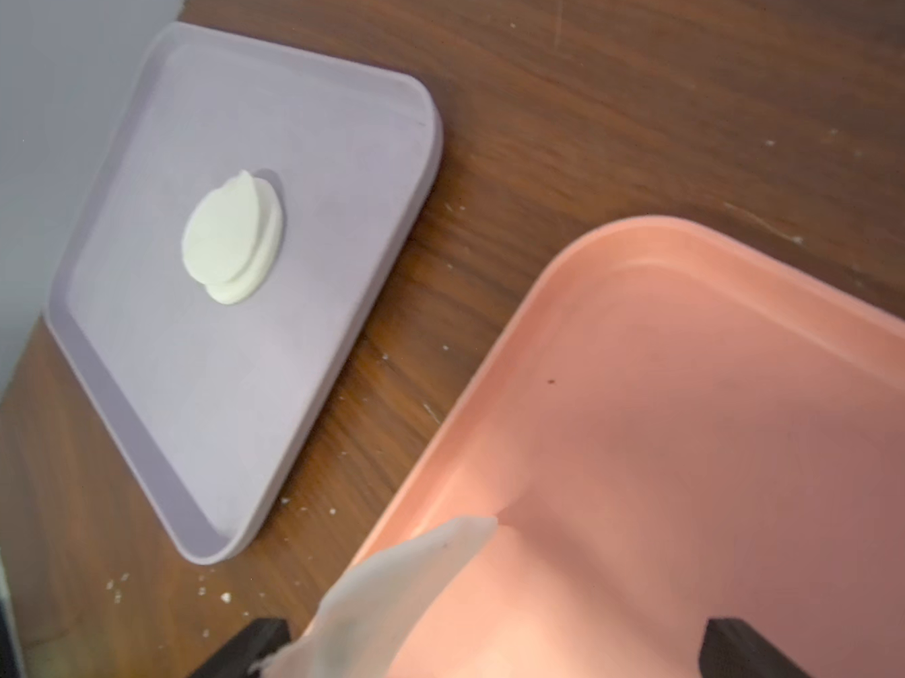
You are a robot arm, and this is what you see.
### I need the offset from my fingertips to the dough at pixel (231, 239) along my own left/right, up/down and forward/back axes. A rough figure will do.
Left 0.14 m, up 0.05 m, forward 0.20 m

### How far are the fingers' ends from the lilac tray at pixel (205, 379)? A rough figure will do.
0.22 m

